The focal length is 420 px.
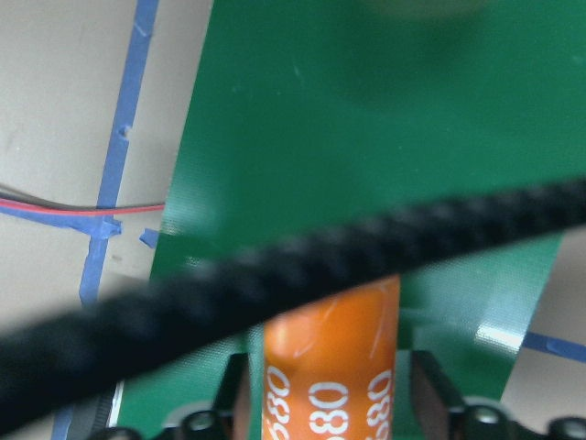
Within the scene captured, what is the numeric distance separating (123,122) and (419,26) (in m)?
0.154

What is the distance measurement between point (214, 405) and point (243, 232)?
0.208ft

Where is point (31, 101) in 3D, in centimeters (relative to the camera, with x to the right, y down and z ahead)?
(-13.8, -6.3, 22.1)

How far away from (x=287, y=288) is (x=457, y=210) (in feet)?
0.229

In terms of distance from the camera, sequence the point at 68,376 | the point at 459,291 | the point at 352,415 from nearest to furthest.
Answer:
the point at 68,376 → the point at 352,415 → the point at 459,291

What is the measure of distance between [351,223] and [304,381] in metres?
0.059

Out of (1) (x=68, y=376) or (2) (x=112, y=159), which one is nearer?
(1) (x=68, y=376)

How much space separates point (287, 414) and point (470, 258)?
89 mm

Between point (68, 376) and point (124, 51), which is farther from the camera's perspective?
point (124, 51)

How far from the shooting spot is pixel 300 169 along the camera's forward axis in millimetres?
157

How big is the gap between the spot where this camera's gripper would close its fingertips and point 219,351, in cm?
4.4

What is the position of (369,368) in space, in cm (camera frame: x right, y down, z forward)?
(2.5, 4.9, 14.3)

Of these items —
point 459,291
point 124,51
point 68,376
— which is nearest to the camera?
point 68,376

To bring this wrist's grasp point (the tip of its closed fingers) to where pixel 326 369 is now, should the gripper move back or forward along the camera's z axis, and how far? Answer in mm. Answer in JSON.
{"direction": "back", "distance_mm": 20}

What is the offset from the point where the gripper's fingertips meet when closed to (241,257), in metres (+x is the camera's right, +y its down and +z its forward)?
(-0.033, -0.044, 0.001)

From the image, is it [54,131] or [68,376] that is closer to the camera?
[68,376]

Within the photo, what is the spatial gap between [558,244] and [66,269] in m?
0.242

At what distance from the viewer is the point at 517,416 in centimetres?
25.5

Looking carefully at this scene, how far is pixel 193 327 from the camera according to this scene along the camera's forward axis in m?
0.142

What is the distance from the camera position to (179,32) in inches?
8.50

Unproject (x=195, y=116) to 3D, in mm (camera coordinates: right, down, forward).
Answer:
(-36, -38, 153)

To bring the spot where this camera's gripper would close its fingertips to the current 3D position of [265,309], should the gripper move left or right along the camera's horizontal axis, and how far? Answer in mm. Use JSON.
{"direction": "left", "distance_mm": 23}

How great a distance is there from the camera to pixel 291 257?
0.157m

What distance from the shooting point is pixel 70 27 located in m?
0.215

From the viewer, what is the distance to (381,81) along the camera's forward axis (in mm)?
152

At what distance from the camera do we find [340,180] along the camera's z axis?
15.8 centimetres

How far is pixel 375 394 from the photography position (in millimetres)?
146
